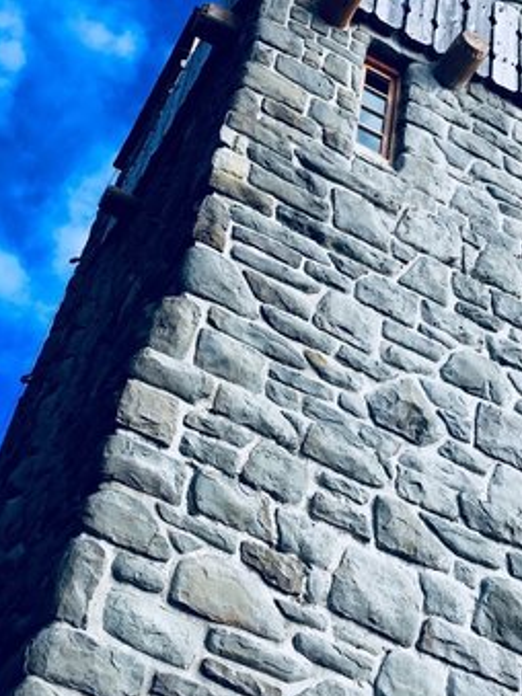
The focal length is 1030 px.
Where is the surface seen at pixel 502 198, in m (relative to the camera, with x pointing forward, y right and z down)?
(6.04, 1.38, -0.86)

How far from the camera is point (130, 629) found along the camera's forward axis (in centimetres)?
339

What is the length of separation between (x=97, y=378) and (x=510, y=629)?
87.0 inches

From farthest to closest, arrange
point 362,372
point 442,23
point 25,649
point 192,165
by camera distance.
1. point 442,23
2. point 192,165
3. point 362,372
4. point 25,649

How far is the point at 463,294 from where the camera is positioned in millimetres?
5348

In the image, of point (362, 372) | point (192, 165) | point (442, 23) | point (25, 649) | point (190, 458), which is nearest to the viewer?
point (25, 649)

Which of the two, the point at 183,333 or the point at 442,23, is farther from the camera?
the point at 442,23

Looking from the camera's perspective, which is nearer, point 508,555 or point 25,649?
point 25,649

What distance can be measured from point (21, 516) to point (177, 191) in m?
1.91

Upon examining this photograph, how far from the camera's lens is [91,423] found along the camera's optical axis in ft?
14.0

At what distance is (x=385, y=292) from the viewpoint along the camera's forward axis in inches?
198

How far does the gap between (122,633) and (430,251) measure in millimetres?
2820

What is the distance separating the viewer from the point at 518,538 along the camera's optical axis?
460 centimetres

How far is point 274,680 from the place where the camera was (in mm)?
3581

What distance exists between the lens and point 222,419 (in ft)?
13.4

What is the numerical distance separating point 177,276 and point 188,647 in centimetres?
166

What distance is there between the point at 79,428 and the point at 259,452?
3.35ft

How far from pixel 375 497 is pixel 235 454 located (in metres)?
0.67

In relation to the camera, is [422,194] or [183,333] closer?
[183,333]

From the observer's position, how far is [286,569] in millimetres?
3852

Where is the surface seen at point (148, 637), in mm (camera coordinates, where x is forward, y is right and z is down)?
(3410, -375, 971)

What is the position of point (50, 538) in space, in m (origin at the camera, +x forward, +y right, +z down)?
(3.90, -0.81, 0.73)

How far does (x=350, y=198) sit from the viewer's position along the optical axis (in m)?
5.30
